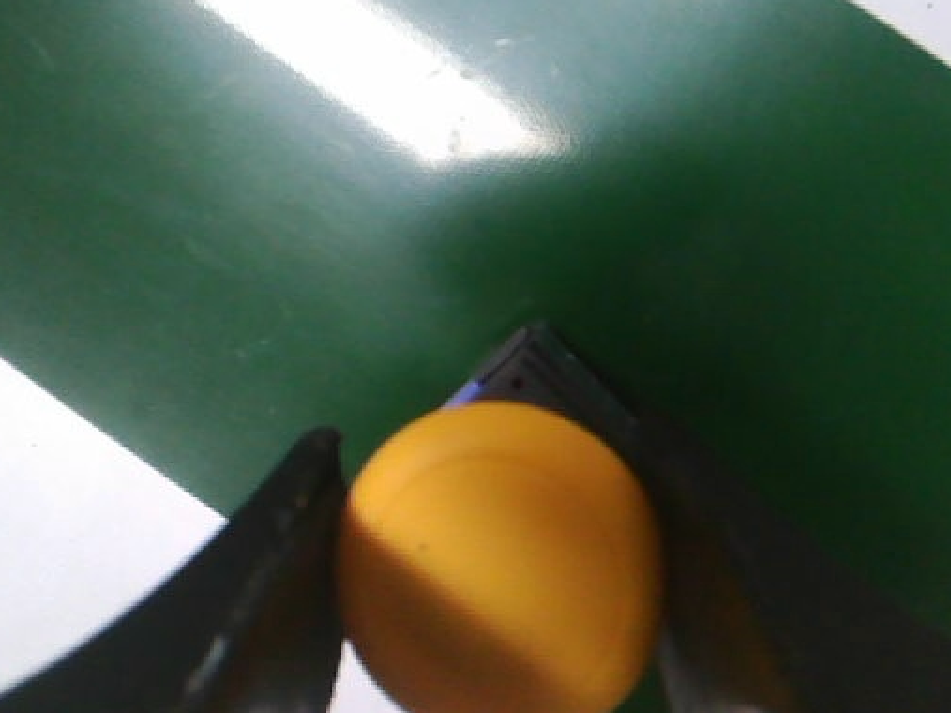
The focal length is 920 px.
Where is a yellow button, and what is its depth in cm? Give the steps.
Pixel: (499, 543)
Edge pixels: (338, 559), (659, 559)
Size in the image = 659 - 338 = 321 px
True size ≈ 3.4 cm
Depth = focal length × true size / size in the image = 920 × 3.4 / 321 = 9.7 cm
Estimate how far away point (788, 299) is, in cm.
17.3
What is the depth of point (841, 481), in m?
0.175
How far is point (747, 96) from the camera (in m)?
0.172
